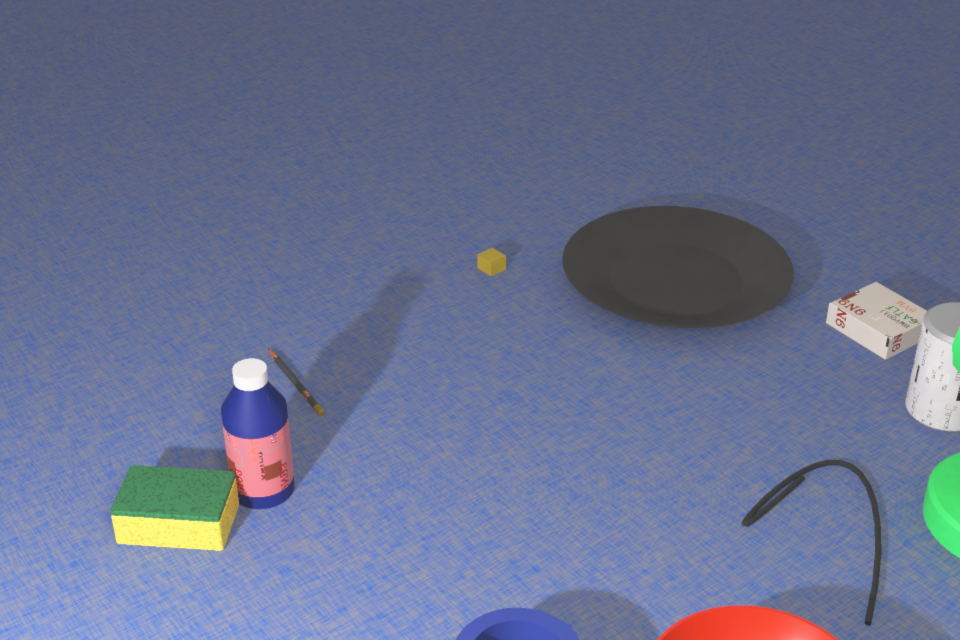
**Question:** Now determine: the sponge at (175, 507) or the plate at (678, 266), which is farther from the camera?
**Answer:** the plate

**Question:** For my lab report, what is the width of the sponge at (175, 507)? Answer in centimetres.
**Answer:** 7 centimetres

**Question:** How long is the sponge at (175, 507) please? Answer in centimetres.
**Answer:** 11 centimetres

**Question:** How much distance separates the camera from the box at (877, 319)? Answer in centimetres.
**Answer:** 149 centimetres

**Question:** Could you work out the distance between the box at (877, 319) and the plate at (678, 266)? Answer in centimetres.
**Answer:** 24 centimetres

